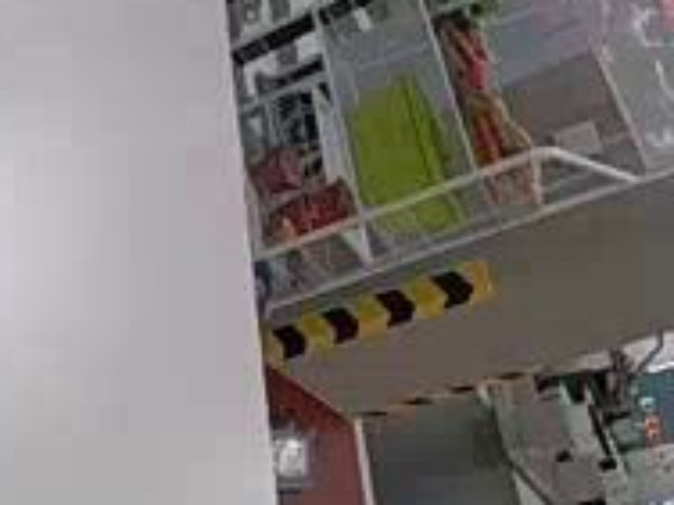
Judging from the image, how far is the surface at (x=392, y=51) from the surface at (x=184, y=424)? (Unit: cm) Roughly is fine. Around 212 centimetres.
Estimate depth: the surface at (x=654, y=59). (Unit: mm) About 1972 millimetres.
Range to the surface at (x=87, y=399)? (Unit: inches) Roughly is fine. Roughly 16 inches from the viewpoint.
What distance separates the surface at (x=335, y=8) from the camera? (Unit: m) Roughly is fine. Somewhere near 2.24 metres.
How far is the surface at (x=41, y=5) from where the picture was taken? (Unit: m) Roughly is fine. 0.52 metres or so.
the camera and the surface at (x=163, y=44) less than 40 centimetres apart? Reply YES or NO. NO
